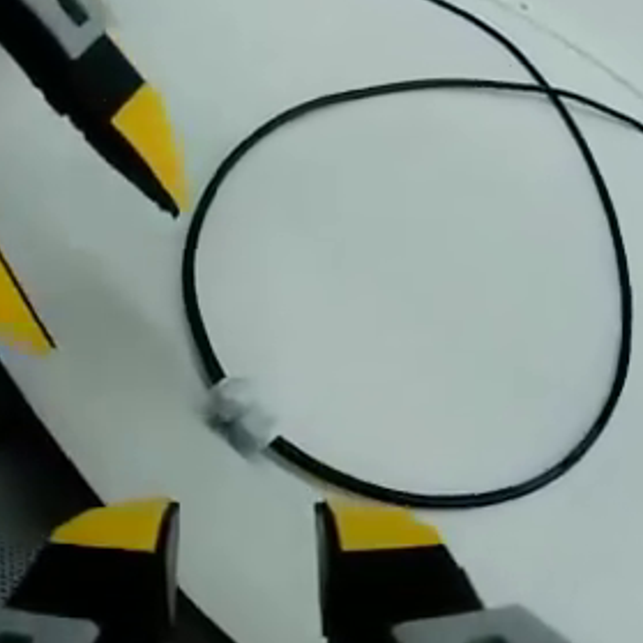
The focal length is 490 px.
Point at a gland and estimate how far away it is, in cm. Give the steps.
Position in the image: (238, 418)
Endpoints: (217, 384), (262, 452)
Size in pixels = √((262 - 217)² + (452 - 384)²) = 82 px
Physical size ≈ 3.3 cm
Depth = focal length · physical size / size in pixels = 490 · 3.3 / 82 = 19.7 cm
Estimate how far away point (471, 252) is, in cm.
25.3
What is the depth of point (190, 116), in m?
0.307
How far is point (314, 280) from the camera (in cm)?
24.5
